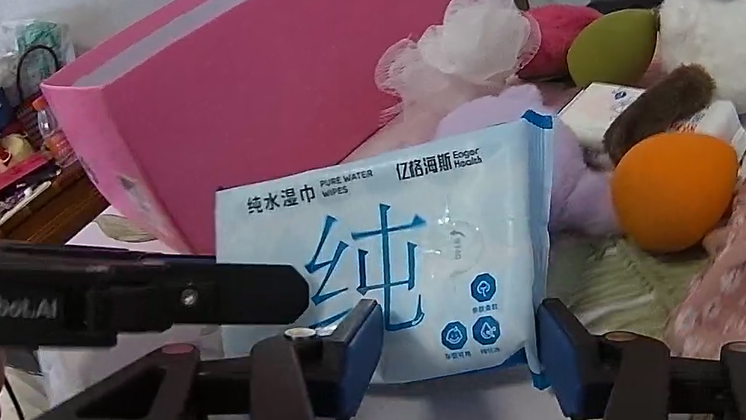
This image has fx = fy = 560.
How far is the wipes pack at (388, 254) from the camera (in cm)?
15.5
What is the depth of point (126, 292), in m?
0.111
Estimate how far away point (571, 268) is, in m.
0.205
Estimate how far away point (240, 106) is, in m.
0.266
